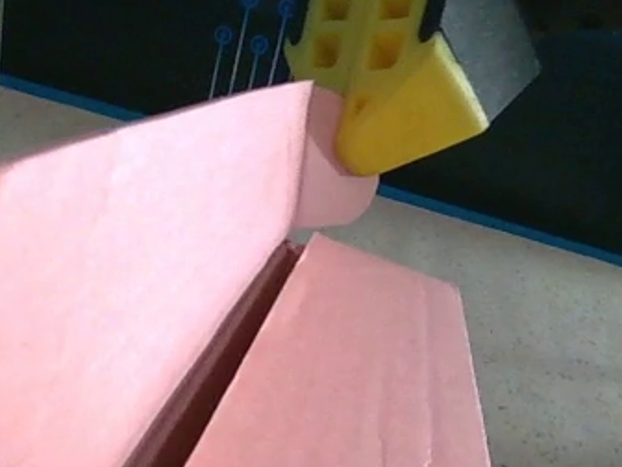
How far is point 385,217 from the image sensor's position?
2.011 feet

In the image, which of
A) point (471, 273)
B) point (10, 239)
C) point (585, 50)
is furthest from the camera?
point (585, 50)

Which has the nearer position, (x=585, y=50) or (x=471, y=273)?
(x=471, y=273)

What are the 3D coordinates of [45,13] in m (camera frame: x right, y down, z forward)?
(-0.267, -0.220, 0.719)

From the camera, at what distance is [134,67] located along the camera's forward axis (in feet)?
2.375

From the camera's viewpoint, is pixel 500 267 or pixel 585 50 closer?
pixel 500 267

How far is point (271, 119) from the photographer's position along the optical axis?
14.7cm

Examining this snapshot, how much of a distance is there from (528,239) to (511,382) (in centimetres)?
26.2

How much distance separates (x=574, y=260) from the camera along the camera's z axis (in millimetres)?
632

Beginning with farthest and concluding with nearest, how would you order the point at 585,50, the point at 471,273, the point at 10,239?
the point at 585,50 > the point at 471,273 > the point at 10,239

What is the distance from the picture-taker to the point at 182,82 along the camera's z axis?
0.721 metres

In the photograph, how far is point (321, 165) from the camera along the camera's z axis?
0.188 meters

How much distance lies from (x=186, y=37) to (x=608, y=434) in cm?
51.7

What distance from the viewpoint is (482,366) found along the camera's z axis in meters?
0.425

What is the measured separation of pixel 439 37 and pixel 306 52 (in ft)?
0.135

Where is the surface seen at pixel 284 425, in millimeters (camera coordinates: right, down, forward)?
(-4, 28, 104)

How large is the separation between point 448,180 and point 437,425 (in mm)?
613

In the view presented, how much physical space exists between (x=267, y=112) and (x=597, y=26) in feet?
0.415

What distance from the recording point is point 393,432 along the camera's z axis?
10.9cm

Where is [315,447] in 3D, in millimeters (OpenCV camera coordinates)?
(1, 30, 101)

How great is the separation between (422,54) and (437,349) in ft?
0.250

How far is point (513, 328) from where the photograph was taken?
18.91 inches
